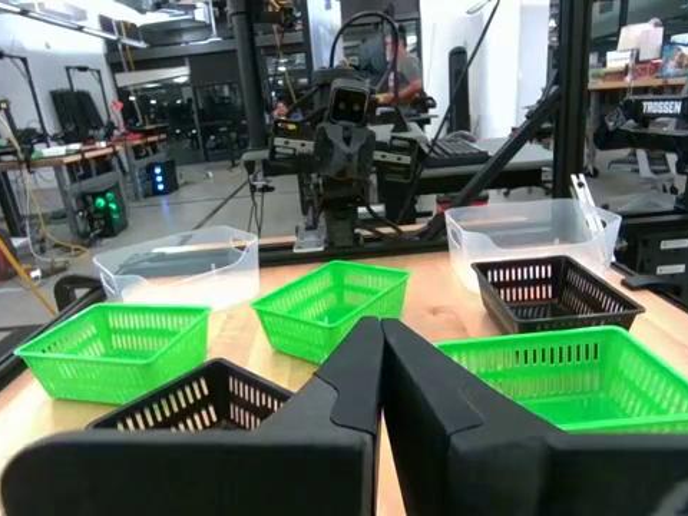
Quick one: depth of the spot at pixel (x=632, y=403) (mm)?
Approximately 339 mm.
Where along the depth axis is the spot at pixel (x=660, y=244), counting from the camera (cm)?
Approximately 74.7 cm.
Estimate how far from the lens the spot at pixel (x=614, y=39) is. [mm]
Approximately 3724 mm.
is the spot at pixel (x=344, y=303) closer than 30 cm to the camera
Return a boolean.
False
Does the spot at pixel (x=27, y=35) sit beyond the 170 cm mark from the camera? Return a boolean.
True
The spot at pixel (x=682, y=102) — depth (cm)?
Approximately 72.7 cm.
